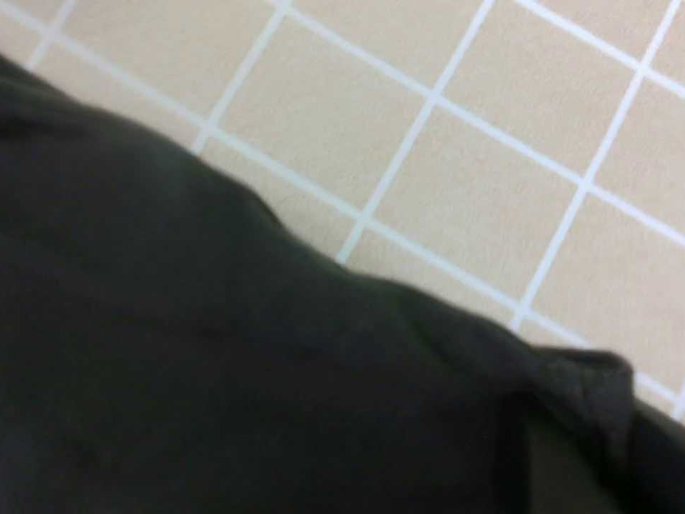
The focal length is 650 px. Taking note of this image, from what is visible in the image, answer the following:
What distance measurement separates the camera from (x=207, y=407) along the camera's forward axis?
0.16 m

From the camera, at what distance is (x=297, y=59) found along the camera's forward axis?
18.1cm

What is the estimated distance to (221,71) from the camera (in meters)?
0.18

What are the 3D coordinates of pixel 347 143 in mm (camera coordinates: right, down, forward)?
(1, -31, 177)

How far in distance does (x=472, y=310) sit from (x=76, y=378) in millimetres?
101

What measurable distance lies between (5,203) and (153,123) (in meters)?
0.04

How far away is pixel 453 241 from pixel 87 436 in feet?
0.34

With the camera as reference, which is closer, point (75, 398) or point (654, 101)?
point (75, 398)

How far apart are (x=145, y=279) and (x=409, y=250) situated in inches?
2.71

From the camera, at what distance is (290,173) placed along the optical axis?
0.17 m

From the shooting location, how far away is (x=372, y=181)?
0.578 ft

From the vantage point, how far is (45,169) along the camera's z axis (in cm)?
16.4

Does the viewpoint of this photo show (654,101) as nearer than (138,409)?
No

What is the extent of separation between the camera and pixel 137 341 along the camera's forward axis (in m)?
0.16

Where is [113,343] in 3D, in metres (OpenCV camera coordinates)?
(-0.056, 0.021, 0.158)

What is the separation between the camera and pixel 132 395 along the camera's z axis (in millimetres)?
156

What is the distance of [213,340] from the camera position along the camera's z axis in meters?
0.16

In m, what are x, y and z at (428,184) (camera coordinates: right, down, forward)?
(0.023, -0.020, 0.178)

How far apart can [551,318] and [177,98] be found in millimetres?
117
